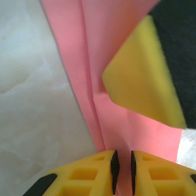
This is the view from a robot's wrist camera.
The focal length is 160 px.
Can you tell me the distance from the gripper's fingers to the slim pink-red folded paper plane @ [96, 61]? Tell me briefly.
Distance is 57 mm.

